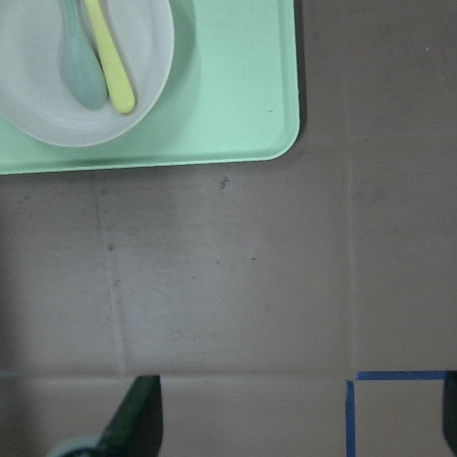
How should the jaws travel relative to themselves to get to the tray at pixel column 227, row 107, in centimetres? Reply in plain English.
Approximately 5.1 centimetres to the left, 13.4 centimetres up and 29.2 centimetres forward.

What three-part shift, in the hand's frame, reaches the plate at pixel column 14, row 18, in centimetres? Reply in plain English.
Looks like 25.2 centimetres to the left, 21.8 centimetres up and 29.8 centimetres forward.

